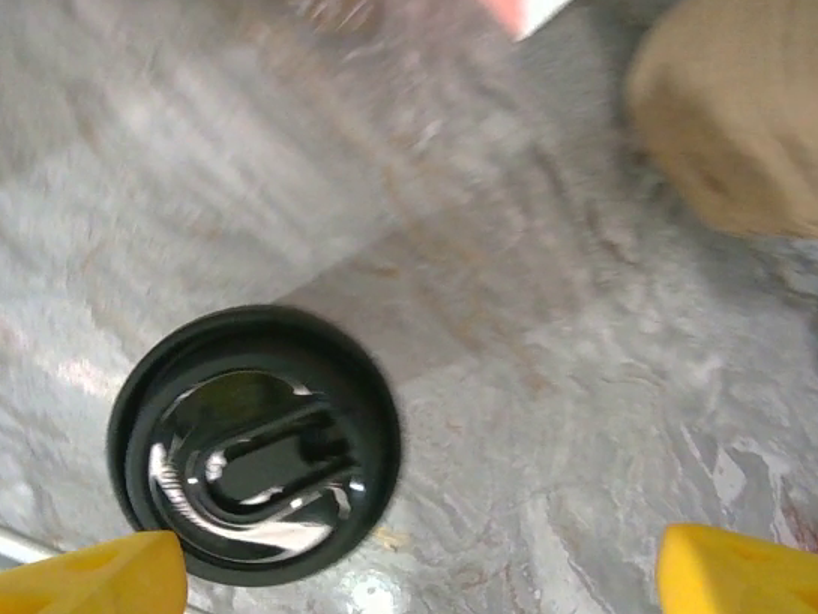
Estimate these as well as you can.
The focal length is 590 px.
the lid L/R of the gripper:
left
the lid depth along approach from the gripper tips:
6.6 centimetres
